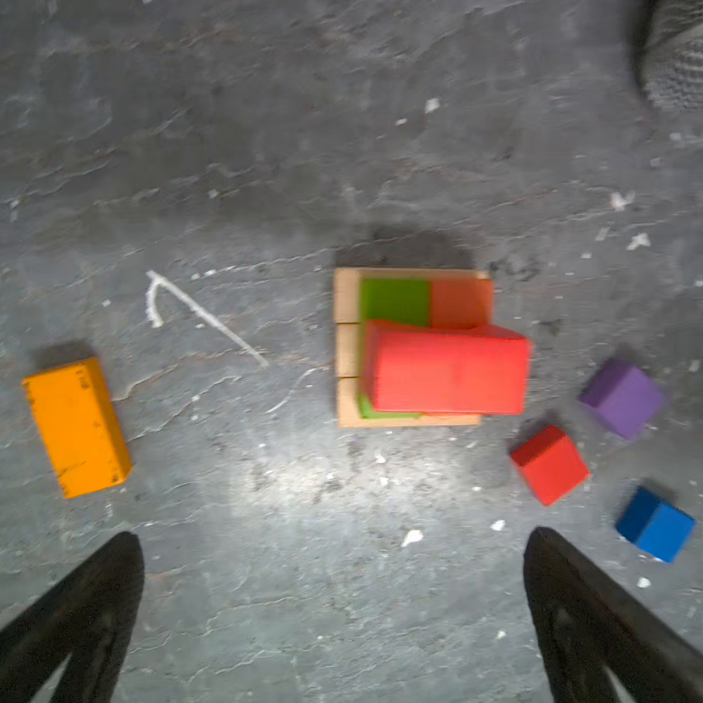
> If paper is unrolled rightward across the image from beyond both, which of the orange block at x=68, y=393 or the green block at x=392, y=299 vanishes under it first?
the orange block
> After a 90-degree clockwise rotation of the image, is the red block at x=552, y=467 positioned above or below the orange block at x=68, y=393?
below
> If a flashlight at the red block at x=552, y=467 were aimed straight at the green block at x=392, y=299, which way across the photo would its beam point, right or left?
left
> Compared with the red block at x=552, y=467, does the green block at x=392, y=299 have more room between it and the photo's top edge?
no
